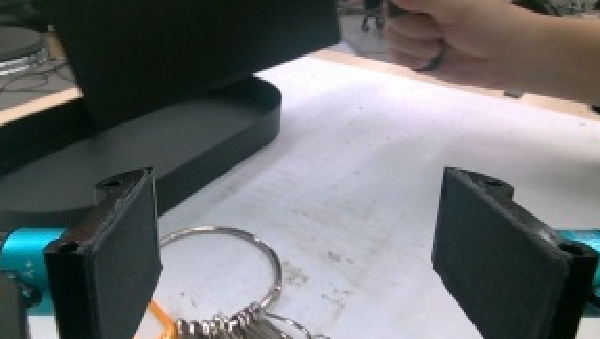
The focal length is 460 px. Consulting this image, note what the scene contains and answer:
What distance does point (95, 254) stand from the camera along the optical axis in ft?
0.227

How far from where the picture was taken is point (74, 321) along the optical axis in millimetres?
69

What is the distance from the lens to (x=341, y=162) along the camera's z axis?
39.4 cm

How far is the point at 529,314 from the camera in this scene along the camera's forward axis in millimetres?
76

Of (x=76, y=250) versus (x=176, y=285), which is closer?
(x=76, y=250)

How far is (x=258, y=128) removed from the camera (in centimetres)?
38.5

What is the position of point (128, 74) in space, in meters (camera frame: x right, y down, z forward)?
(-0.115, -0.064, 0.299)

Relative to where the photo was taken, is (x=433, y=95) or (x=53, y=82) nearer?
(x=433, y=95)

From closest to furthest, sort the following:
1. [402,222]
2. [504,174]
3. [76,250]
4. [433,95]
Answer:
[76,250]
[402,222]
[504,174]
[433,95]

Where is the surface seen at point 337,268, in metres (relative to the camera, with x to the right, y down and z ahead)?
(0.022, 0.060, 0.275)

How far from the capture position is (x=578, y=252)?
0.237 feet

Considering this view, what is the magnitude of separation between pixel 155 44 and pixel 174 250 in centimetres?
13.4

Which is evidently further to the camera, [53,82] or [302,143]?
[53,82]

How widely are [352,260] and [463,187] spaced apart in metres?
0.191

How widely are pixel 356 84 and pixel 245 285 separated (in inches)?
14.64

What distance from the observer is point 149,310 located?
0.230 m

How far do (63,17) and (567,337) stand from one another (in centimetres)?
29.8

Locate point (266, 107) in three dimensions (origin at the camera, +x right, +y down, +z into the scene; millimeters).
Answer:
(-35, -62, 465)

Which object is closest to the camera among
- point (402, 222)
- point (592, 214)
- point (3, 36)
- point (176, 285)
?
point (176, 285)

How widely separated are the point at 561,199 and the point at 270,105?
0.862 feet

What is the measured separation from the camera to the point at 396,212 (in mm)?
333

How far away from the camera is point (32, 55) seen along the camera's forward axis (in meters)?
1.031

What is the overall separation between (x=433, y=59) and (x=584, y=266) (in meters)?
0.342
